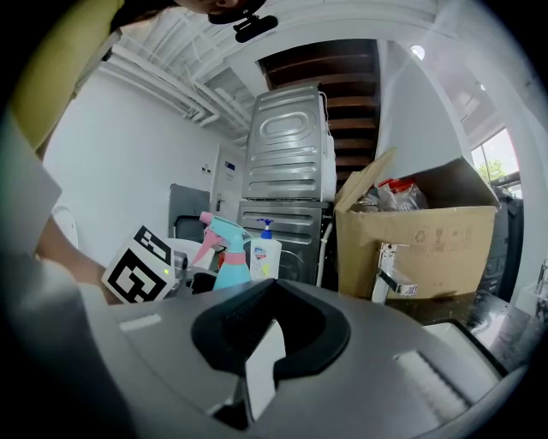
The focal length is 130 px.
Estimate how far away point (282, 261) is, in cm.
65.3
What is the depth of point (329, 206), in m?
0.601
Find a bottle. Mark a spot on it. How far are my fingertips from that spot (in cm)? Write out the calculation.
Where the fingertips would meet: at (268, 278), depth ≈ 10.7 cm
Bottle: at (265, 252), depth ≈ 32.9 cm
Ahead = object depth - fingertip depth = 32.9 - 10.7 = 22.2 cm
Right of the fingertips ≈ -2.0 cm
Down from the fingertips ≈ 3.9 cm
Total distance = √(ahead² + right² + down²) = √(22.2² + (-2.0)² + 3.9²) = 22.6 cm
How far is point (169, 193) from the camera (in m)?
1.336
